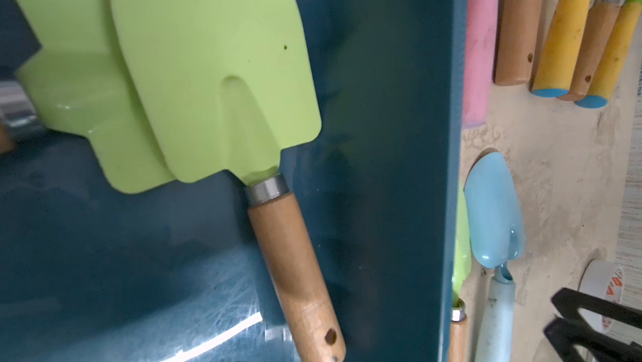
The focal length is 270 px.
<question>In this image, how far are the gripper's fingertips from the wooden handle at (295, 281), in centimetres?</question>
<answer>Approximately 3.3 cm.</answer>
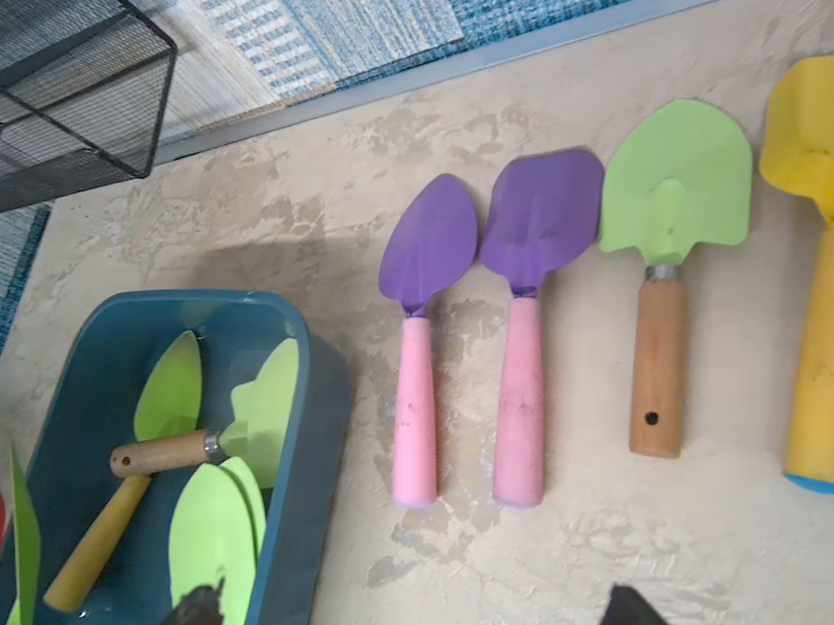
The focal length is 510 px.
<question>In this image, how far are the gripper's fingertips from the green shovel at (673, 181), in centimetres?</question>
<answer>Approximately 25.7 cm.</answer>
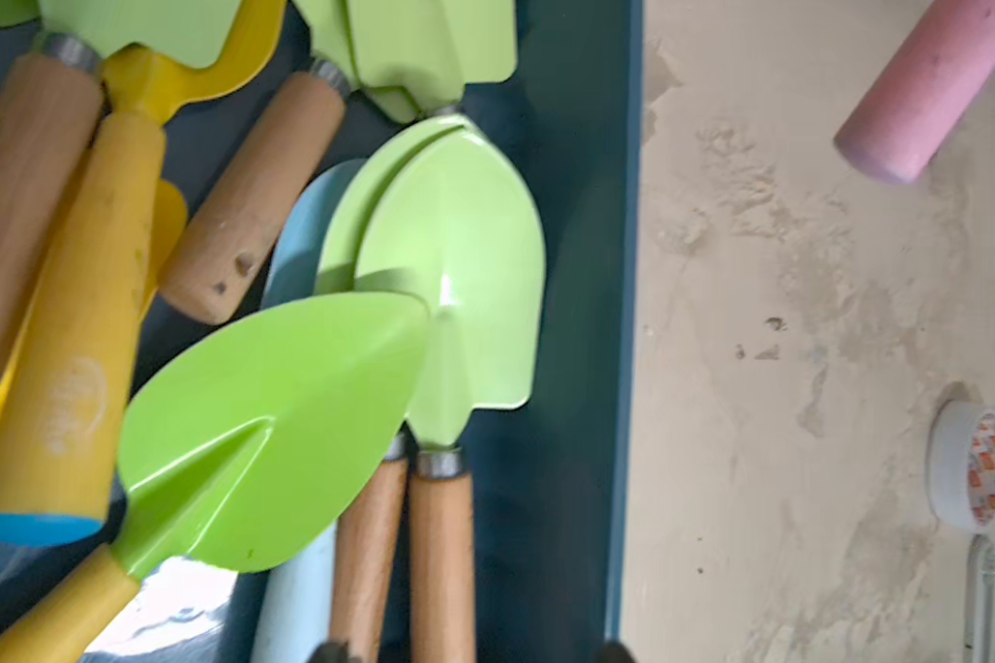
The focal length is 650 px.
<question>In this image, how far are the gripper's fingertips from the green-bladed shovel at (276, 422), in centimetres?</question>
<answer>Approximately 13.0 cm.</answer>
